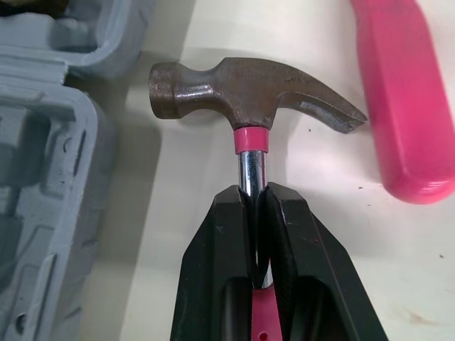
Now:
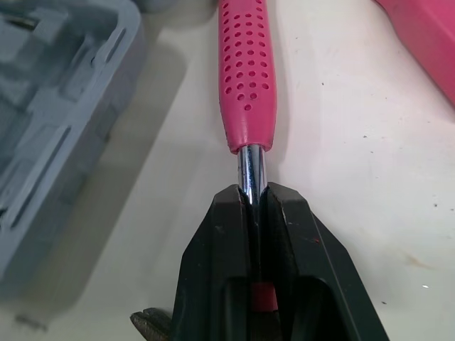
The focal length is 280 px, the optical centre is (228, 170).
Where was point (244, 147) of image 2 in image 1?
moved
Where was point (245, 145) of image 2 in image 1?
moved
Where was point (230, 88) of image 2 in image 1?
moved
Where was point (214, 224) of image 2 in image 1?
on the gripper
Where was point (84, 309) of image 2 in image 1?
out of view
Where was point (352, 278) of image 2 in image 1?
on the gripper
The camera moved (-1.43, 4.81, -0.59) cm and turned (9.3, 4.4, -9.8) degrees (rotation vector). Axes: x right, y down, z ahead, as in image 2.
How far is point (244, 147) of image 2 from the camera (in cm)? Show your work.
Same point in image 1: it moved, so can't triangulate
Estimated depth ≈ 9.6 cm
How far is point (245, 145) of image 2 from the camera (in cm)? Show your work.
Same point in image 1: it moved, so can't triangulate
Estimated depth ≈ 9.6 cm
